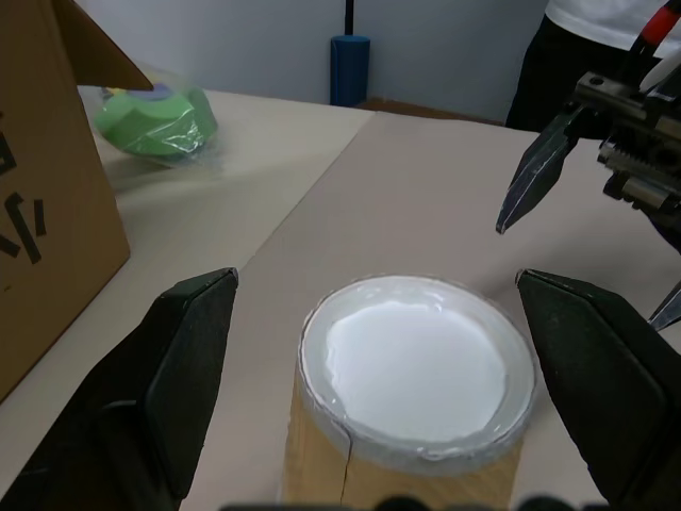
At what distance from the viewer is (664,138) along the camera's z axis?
0.165 m

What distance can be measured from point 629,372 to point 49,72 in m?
0.343

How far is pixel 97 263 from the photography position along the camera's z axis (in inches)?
13.37

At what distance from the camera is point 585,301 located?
0.076 metres

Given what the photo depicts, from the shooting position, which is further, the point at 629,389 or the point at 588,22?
the point at 588,22

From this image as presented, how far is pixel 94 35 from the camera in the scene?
10.77 inches

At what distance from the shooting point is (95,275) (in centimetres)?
33.8

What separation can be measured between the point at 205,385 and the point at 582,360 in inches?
2.72

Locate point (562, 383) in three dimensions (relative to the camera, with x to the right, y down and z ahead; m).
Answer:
(0.042, 0.024, 0.080)

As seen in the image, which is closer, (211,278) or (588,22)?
(211,278)

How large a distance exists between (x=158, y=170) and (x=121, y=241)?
176 millimetres

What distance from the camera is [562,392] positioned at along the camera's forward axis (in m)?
0.080

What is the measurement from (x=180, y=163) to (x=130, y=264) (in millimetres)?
172

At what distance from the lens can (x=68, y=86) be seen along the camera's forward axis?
0.291 m

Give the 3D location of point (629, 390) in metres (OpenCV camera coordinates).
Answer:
(0.044, 0.021, 0.064)

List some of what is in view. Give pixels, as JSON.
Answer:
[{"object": "top cup", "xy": [415, 371]}]

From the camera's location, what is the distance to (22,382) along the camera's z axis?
276 mm

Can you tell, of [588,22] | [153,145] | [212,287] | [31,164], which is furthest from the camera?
[588,22]
